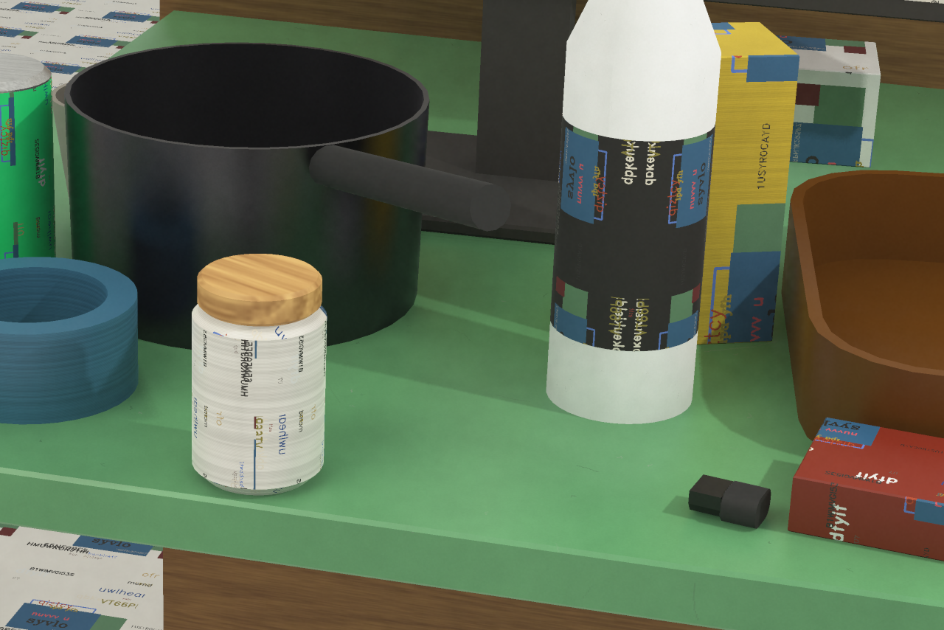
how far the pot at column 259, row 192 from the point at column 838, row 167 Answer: It comes to 0.51 meters.
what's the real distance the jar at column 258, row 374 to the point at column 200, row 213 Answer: Close to 0.18 meters.
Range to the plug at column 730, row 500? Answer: 1.12 meters.
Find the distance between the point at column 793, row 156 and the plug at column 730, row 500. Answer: About 0.55 meters, straight-line.
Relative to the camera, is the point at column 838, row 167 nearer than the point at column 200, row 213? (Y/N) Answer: N
